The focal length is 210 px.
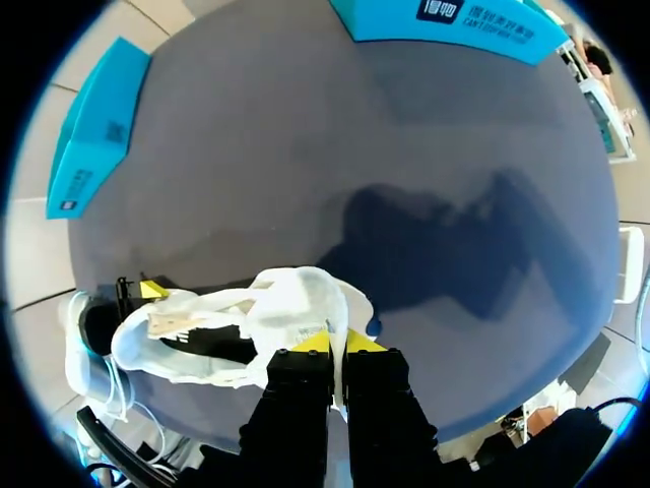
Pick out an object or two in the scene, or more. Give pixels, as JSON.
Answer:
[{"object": "tongue", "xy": [306, 298]}]

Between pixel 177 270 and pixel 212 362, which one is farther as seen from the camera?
pixel 177 270

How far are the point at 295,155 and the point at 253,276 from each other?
132mm

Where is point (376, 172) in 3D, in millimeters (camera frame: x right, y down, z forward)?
(36, -75, 195)

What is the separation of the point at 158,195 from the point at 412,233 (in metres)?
0.325

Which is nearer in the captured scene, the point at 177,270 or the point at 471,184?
the point at 471,184

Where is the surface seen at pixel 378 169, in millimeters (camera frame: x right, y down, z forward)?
(38, -78, 194)

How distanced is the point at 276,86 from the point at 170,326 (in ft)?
1.008

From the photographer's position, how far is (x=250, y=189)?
203mm

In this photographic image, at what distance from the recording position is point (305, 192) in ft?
0.659

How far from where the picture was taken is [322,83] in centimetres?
18.5

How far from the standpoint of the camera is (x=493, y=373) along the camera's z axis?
0.212m

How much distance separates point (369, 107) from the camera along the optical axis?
18.6 cm

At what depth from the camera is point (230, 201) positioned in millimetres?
206

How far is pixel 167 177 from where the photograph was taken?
0.207 meters

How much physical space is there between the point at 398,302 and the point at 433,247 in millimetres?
65

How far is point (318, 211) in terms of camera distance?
20.2 cm

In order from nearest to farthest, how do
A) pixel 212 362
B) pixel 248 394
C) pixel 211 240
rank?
pixel 212 362 → pixel 211 240 → pixel 248 394
